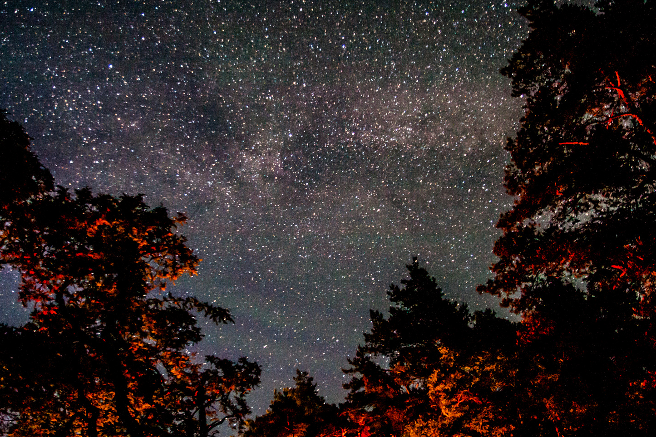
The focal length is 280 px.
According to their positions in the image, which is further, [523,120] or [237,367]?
[523,120]

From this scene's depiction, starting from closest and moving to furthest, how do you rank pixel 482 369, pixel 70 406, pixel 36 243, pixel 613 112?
pixel 36 243
pixel 70 406
pixel 613 112
pixel 482 369

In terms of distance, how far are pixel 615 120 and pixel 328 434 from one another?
44.8ft

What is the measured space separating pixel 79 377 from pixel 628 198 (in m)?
14.0

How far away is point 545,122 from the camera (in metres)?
8.75

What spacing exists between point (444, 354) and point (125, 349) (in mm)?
12185

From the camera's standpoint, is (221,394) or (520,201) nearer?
(221,394)

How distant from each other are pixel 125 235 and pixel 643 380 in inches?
613

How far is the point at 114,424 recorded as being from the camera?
7.76 metres

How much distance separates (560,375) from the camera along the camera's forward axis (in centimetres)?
1412

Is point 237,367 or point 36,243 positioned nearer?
point 36,243

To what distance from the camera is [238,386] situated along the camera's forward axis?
7250 mm

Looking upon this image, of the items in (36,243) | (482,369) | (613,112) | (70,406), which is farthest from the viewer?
(482,369)

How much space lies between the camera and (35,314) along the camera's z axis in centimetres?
584

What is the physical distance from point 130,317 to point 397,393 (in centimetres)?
1347

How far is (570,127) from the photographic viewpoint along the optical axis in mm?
8587

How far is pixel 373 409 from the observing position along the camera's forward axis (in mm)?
15613

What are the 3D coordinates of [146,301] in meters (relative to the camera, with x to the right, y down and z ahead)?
(-4.95, 2.26, 7.40)

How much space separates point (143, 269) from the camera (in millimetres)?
7448

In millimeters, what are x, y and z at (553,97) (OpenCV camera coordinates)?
(6563, -3535, 8711)

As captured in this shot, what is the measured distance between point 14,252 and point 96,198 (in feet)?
6.36

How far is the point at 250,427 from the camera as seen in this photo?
22.5 metres

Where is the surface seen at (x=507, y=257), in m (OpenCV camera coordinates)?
(5.27, 1.19, 8.69)
